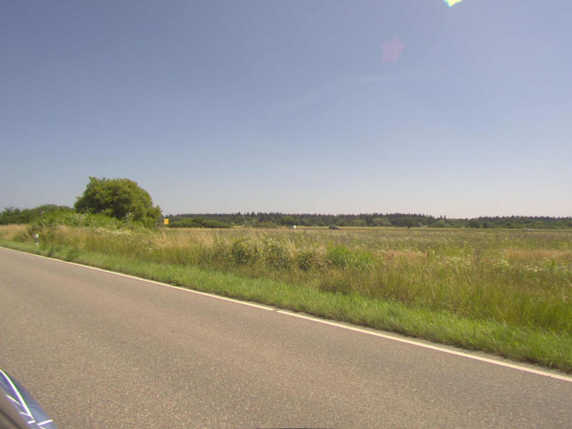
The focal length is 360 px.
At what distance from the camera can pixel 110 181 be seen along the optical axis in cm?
3507

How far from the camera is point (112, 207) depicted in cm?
3338

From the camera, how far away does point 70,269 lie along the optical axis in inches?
493

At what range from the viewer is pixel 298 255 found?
11108 millimetres

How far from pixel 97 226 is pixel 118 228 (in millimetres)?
1984

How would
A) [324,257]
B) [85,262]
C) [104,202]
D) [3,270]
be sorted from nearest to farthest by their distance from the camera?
[324,257]
[3,270]
[85,262]
[104,202]

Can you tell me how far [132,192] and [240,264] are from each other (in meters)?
26.0

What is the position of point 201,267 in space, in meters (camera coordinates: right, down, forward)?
(-2.78, 1.71, 11.93)

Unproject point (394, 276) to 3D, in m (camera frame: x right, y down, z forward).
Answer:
(3.58, 1.97, 11.61)

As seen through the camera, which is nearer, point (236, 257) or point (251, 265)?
point (251, 265)

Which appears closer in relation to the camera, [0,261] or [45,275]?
[45,275]

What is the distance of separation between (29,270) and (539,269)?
18.1 metres

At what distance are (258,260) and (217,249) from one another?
2.11 m

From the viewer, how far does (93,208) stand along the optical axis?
33642 mm

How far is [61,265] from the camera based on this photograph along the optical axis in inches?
529

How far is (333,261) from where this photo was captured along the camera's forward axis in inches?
392

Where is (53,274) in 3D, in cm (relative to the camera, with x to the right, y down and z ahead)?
(-700, 176, 1101)

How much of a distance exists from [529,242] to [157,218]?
36829 millimetres

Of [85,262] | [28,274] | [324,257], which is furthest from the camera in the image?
[85,262]

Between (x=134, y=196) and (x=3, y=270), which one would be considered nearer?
(x=3, y=270)

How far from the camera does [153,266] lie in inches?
485

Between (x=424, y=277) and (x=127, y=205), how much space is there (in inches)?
1201

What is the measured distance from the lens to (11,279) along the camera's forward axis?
9805mm
